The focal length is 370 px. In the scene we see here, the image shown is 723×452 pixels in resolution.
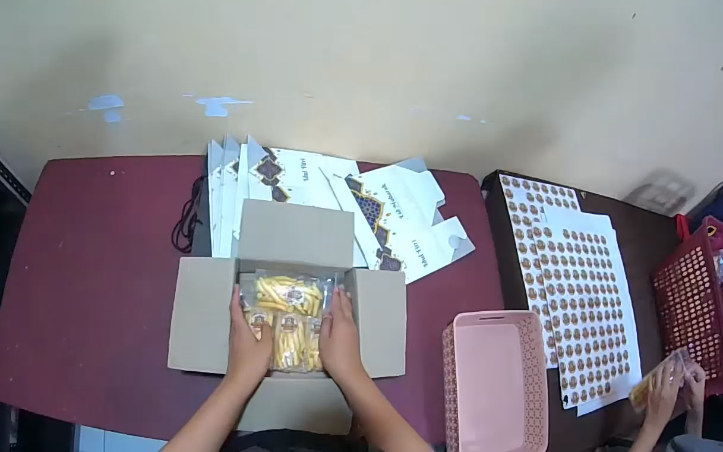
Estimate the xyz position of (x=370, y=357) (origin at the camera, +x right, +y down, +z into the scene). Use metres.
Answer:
(0.020, 0.219, 0.585)

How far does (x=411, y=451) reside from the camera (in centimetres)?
41.4

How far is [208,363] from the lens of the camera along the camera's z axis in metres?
0.487

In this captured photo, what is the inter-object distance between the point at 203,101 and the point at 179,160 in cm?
23.3

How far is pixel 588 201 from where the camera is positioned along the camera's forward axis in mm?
1017

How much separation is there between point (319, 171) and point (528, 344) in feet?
2.048

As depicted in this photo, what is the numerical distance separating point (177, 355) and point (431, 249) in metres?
0.574

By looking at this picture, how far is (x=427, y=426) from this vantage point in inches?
24.92

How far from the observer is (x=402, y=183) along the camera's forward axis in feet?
2.846

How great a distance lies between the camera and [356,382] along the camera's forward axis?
19.74 inches

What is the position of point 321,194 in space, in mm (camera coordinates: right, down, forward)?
(-87, -70, 791)

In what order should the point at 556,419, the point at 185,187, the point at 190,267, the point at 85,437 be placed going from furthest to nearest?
1. the point at 85,437
2. the point at 185,187
3. the point at 556,419
4. the point at 190,267

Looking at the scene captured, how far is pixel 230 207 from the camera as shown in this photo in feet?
2.354

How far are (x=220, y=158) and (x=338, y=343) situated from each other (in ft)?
1.622

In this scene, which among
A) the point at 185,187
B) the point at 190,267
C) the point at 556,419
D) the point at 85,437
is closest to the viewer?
the point at 190,267

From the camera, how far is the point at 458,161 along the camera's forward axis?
2.987 ft

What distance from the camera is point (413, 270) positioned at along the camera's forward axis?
0.791 metres

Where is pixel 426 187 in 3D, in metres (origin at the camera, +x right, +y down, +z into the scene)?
(0.160, -0.094, 0.881)

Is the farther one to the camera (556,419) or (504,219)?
(504,219)

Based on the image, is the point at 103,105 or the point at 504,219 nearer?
the point at 103,105

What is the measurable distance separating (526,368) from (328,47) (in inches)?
32.84

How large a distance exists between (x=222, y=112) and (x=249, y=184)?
0.169m
